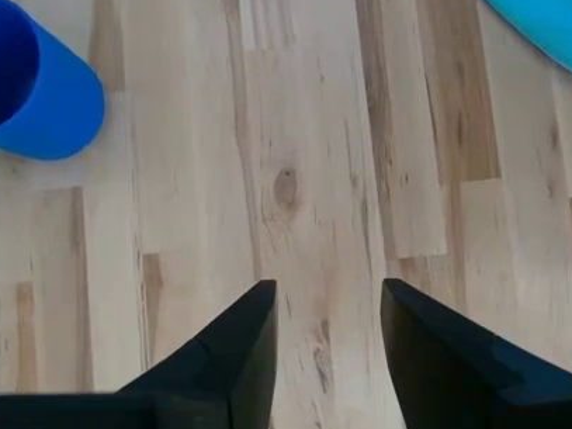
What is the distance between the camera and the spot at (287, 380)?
32.3 cm
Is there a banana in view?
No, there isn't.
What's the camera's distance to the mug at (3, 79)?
33.2 cm
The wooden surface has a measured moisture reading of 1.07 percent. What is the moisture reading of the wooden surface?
The wooden surface's moisture reading is 1.07 percent.
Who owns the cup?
The photo can't tell me that.
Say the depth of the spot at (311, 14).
34.9 cm
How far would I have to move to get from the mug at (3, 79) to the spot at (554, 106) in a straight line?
40.1 cm
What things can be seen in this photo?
A blue cup, part of a turquoise object with a curved edge, and two black gripper fingers are seen over a wooden surface.
